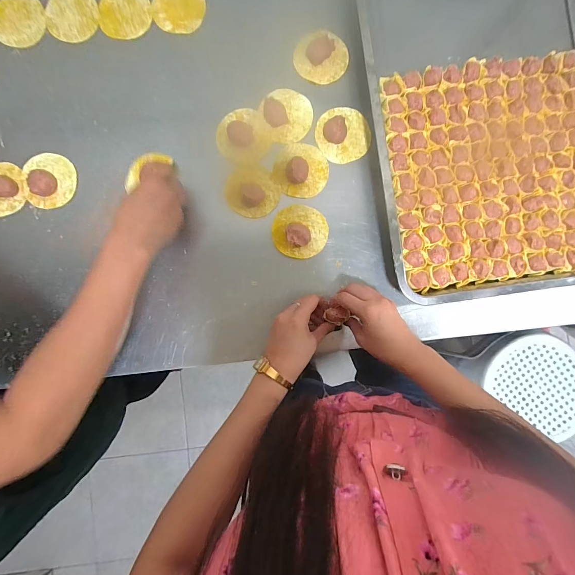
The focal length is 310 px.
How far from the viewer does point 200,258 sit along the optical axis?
0.474 metres

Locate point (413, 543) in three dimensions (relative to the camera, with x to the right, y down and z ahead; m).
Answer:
(0.070, 0.142, 0.168)

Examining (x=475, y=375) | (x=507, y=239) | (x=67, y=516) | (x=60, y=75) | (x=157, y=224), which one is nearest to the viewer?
(x=157, y=224)

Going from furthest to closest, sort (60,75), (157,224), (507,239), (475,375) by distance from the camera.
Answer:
1. (475,375)
2. (60,75)
3. (507,239)
4. (157,224)

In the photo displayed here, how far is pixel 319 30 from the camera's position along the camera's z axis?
0.472 metres

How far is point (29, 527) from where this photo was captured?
1.545 ft

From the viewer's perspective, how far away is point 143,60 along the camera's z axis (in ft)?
1.609

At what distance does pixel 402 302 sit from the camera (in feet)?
1.535

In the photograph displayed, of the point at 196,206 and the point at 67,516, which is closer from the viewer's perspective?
the point at 196,206

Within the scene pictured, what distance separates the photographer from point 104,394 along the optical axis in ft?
1.915

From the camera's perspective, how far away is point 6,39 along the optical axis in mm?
482

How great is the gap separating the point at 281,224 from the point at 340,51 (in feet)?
0.918

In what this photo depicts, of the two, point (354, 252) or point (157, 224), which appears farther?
point (354, 252)

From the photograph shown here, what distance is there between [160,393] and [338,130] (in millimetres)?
1131

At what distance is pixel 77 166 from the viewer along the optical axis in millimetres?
479

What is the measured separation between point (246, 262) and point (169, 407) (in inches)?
38.45

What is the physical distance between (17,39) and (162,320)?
478mm

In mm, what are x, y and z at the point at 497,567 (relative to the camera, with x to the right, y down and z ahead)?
(99, 132, 141)

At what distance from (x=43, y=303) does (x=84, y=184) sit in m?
0.191

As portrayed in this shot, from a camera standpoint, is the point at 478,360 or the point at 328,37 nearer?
the point at 328,37

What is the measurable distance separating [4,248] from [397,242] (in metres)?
0.578

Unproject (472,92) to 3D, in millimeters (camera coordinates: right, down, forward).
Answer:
(271, -285, 449)

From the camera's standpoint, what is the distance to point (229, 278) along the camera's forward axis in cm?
46.8
